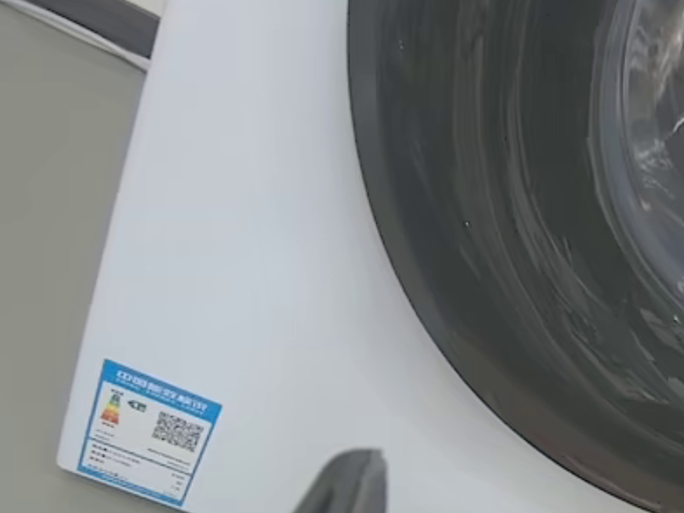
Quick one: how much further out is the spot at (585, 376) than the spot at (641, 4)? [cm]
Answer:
approx. 7.1 cm
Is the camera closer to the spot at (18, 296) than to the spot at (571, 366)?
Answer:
no
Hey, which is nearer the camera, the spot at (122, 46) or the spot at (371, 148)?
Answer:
the spot at (371, 148)
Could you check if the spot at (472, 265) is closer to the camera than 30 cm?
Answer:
no
